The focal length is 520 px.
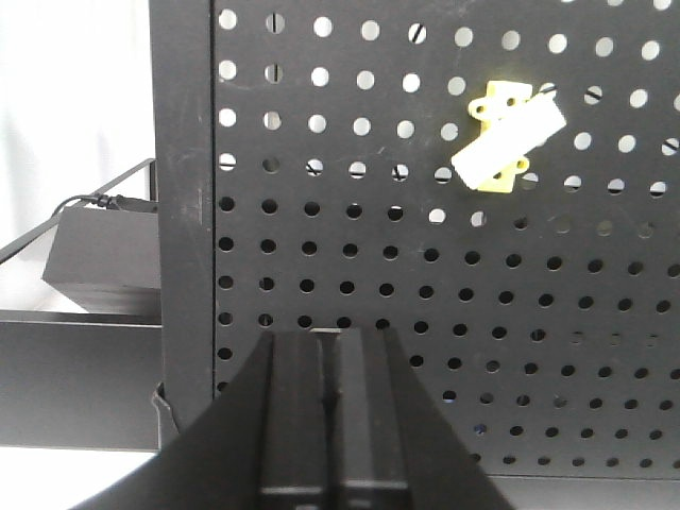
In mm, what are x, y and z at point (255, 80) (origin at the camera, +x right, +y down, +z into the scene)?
(-24, -51, 174)

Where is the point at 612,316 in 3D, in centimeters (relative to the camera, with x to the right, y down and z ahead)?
(10.8, 3.2, 20.0)

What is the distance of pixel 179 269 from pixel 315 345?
0.113m

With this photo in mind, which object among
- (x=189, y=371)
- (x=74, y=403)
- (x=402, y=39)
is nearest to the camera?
(x=402, y=39)

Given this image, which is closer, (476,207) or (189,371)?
(476,207)

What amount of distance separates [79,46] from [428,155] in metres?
0.777

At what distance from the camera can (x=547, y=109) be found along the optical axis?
17.1 cm

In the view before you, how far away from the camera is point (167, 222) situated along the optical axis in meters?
0.192

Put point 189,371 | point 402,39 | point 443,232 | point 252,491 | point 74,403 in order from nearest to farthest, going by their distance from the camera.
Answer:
point 252,491 < point 402,39 < point 443,232 < point 189,371 < point 74,403

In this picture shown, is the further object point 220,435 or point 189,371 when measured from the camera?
point 189,371

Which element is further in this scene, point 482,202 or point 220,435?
point 482,202

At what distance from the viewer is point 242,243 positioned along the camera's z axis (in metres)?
0.194

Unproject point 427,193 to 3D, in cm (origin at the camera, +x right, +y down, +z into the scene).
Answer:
(3.6, -1.4, 18.8)

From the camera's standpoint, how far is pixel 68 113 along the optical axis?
82.7cm

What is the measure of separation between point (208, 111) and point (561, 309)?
15.0cm

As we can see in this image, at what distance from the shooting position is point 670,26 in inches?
6.70

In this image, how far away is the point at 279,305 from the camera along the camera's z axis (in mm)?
199

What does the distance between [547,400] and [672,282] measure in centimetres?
6.6

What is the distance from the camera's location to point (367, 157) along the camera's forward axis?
7.21 inches

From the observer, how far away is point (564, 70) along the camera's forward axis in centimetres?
17.2

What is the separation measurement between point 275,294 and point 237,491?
0.447ft

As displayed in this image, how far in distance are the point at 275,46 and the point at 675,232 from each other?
6.13 inches

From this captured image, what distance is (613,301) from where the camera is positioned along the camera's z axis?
19.8 cm
